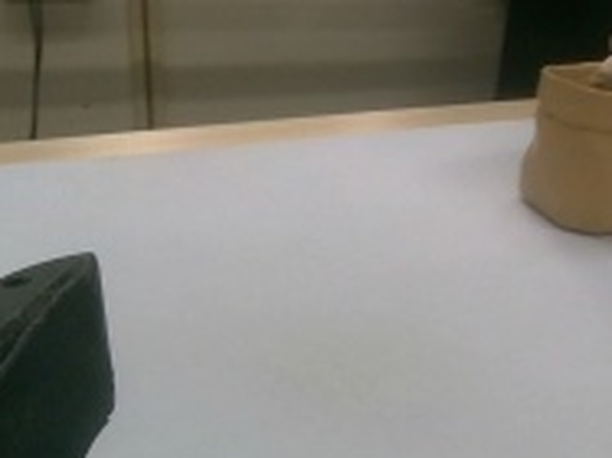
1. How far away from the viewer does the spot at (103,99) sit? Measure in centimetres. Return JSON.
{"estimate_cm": 148.2}
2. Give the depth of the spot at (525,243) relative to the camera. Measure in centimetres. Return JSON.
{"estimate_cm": 35.3}
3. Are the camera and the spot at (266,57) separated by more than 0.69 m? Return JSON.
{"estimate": true}
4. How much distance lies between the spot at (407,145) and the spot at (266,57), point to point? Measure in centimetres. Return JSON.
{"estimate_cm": 117.1}
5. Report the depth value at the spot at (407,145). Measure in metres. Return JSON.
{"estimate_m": 0.466}
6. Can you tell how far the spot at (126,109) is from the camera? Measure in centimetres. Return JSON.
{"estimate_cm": 151.0}
